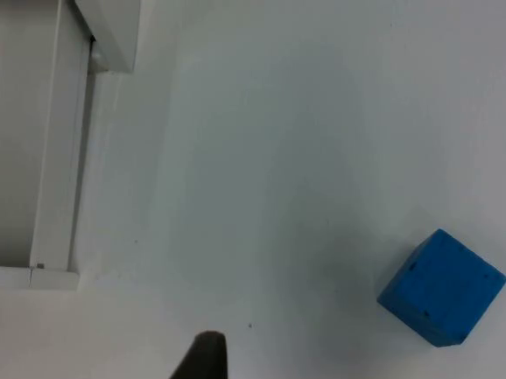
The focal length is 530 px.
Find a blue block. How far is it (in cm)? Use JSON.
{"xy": [443, 285], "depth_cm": 30.9}
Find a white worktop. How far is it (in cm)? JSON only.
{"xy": [277, 157], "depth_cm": 39.1}
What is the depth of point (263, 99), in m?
0.404
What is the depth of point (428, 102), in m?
0.399
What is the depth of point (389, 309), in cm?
35.3
